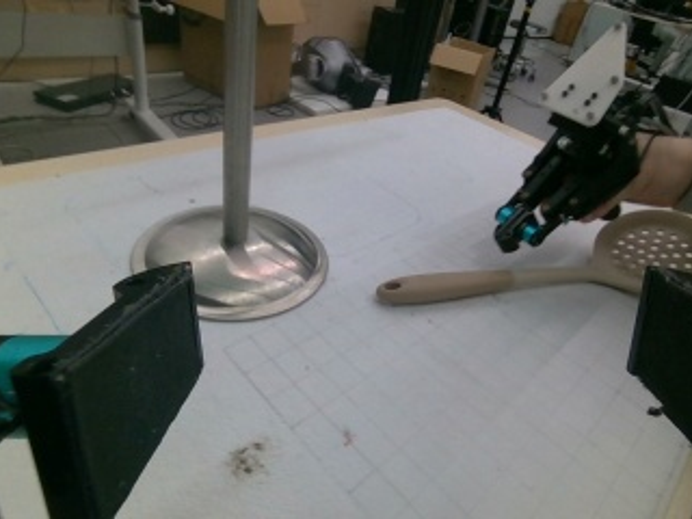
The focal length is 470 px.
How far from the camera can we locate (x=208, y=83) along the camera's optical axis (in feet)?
7.736

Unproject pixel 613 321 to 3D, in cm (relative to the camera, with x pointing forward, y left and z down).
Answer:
(39.1, -23.0, 5.3)

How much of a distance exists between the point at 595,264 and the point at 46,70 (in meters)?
2.449

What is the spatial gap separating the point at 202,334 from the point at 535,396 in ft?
0.739

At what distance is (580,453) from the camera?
0.915 ft

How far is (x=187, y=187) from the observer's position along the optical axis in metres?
0.458

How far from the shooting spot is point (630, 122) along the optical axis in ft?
1.073

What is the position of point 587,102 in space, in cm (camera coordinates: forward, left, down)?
(33.0, -17.4, -11.3)

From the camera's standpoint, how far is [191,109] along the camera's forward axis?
218.0 centimetres

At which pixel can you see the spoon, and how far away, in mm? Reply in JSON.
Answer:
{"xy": [494, 284], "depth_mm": 387}

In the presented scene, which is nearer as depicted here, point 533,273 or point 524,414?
point 524,414

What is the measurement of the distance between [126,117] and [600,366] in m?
2.104

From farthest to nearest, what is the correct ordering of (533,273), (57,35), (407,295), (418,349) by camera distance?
1. (57,35)
2. (533,273)
3. (407,295)
4. (418,349)

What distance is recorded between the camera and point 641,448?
288mm

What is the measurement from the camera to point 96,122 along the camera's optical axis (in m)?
1.928

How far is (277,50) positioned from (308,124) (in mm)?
1759

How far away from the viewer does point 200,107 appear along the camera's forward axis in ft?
7.255

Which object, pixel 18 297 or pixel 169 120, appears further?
pixel 169 120
